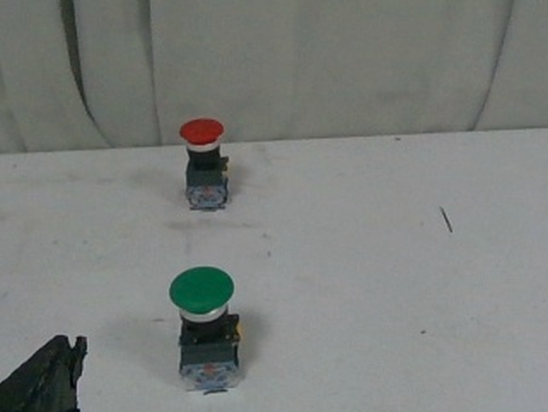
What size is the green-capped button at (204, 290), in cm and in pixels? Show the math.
Actual size: about 3.8 cm
Edge pixels: (169, 290), (233, 290)
Size in pixels = 233 - 169 = 64 px
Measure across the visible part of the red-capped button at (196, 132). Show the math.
Actual size: about 3.7 cm
Edge pixels: (180, 132), (222, 132)
Size in pixels = 222 - 180 = 42 px
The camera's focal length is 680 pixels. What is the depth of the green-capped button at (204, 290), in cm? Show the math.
Distance = focal length * actual size / size in pixels = 680 * 3.8 / 64 = 40.4 cm
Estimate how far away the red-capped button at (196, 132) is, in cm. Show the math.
Distance = focal length * actual size / size in pixels = 680 * 3.7 / 42 = 59.9 cm
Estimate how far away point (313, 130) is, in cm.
71.4
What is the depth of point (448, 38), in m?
0.658
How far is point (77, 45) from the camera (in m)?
0.646
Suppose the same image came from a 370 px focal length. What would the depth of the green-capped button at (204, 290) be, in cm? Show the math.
Distance = focal length * actual size / size in pixels = 370 * 3.8 / 64 = 22.0 cm
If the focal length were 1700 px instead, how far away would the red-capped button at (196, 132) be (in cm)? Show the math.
Distance = focal length * actual size / size in pixels = 1700 * 3.7 / 42 = 149.8 cm
